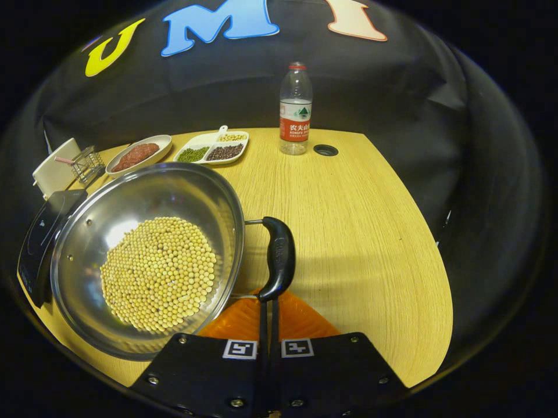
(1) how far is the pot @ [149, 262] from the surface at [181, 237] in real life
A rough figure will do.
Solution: That's roughly 6 cm.
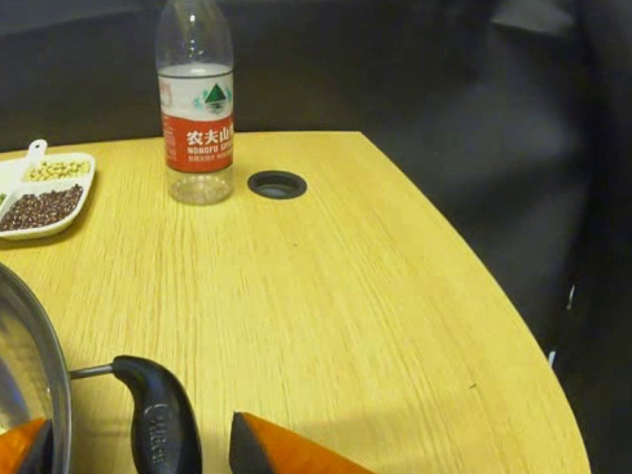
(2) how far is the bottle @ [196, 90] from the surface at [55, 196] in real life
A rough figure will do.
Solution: That's roughly 18 cm.
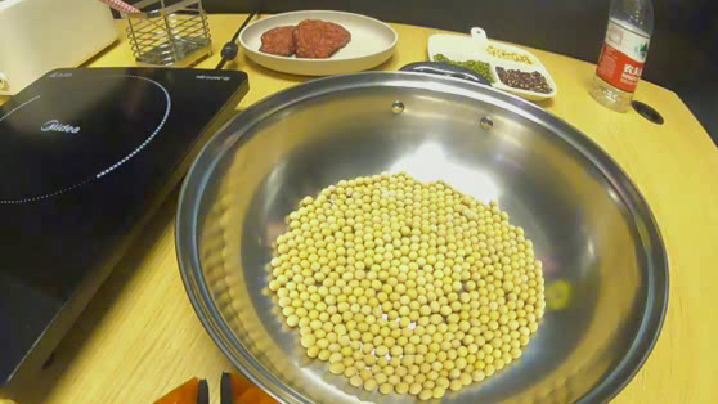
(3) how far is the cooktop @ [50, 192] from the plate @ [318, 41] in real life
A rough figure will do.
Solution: That's roughly 41 cm.
